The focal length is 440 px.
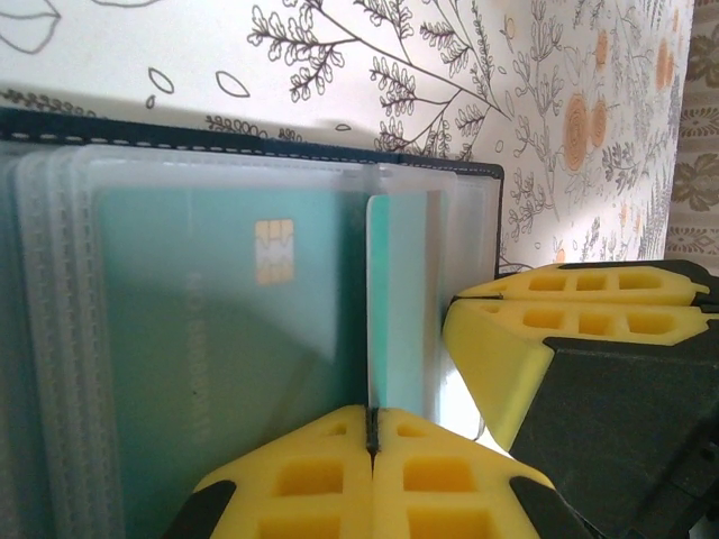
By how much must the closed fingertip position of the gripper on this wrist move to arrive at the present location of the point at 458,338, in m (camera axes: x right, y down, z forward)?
(0.027, -0.014, 0.037)

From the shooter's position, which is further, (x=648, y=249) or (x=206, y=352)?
(x=648, y=249)

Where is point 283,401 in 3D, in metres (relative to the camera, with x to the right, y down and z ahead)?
(-0.015, 0.025, 0.082)

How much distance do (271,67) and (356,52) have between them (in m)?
0.03

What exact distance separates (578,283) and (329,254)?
82mm

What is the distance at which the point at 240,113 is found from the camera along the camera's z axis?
0.08 m

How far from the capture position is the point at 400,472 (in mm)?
66

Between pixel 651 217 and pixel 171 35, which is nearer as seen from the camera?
pixel 171 35

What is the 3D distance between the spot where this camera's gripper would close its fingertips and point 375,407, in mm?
5

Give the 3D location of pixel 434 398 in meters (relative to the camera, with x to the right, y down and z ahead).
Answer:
(0.021, 0.039, 0.132)

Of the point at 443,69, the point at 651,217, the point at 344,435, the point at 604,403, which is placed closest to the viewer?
the point at 344,435

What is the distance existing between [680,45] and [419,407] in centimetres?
47.5

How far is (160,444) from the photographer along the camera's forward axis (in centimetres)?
6.5

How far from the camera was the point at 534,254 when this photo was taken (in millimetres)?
201

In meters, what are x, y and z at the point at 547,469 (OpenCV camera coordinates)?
(0.048, 0.052, 0.112)

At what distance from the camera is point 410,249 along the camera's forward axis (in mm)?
106

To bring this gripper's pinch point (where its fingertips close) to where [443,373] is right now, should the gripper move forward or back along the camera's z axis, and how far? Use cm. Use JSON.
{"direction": "forward", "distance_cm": 4.4}

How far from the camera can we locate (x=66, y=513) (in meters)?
0.06

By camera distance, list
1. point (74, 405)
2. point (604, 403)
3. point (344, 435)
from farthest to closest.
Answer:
1. point (604, 403)
2. point (344, 435)
3. point (74, 405)

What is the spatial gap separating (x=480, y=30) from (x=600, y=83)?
142 millimetres

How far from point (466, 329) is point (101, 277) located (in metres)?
0.10

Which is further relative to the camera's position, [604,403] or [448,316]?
[448,316]

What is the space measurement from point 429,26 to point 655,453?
0.398 ft

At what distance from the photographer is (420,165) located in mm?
125

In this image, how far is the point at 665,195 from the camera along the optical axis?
1.512 ft

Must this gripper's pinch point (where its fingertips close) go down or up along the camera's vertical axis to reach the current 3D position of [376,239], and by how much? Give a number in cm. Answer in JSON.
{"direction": "up", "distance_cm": 4.1}

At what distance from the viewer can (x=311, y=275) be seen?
0.272 feet
